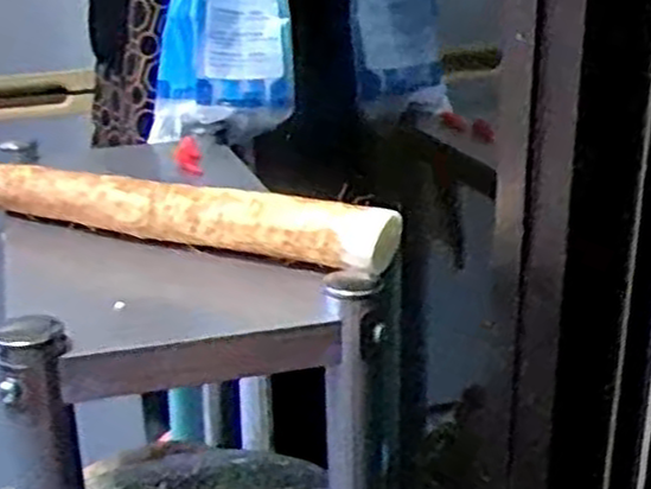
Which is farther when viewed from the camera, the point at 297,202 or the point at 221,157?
the point at 221,157

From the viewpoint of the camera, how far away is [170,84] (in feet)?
2.548

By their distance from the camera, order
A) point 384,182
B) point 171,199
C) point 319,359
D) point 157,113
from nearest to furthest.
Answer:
point 319,359 < point 171,199 < point 157,113 < point 384,182

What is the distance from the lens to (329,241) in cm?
49.8

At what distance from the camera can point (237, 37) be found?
2.435 ft

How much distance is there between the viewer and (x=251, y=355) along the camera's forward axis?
17.96 inches

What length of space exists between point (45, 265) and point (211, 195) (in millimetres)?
147

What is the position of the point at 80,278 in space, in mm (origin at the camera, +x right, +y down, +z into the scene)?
(-164, 23, 598)

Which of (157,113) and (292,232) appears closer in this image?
(292,232)

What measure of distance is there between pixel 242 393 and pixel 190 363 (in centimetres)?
42.7

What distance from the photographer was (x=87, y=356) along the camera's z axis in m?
0.426

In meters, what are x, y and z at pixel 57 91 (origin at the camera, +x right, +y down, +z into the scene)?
(-0.410, -0.233, 1.367)

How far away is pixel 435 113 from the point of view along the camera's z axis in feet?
2.824

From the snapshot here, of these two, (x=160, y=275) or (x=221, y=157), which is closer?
(x=160, y=275)

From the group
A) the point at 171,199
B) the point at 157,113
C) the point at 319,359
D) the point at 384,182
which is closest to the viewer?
the point at 319,359

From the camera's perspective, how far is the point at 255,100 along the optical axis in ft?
2.505

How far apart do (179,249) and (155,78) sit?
11.38 inches

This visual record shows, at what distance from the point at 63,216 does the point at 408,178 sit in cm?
41.0

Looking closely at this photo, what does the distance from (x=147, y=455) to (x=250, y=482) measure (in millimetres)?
103

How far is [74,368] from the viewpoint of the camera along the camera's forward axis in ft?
1.394

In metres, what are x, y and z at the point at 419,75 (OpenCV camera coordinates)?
(0.086, -0.155, 0.819)

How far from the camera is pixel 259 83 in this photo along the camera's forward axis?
0.755m

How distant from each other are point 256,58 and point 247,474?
342 millimetres
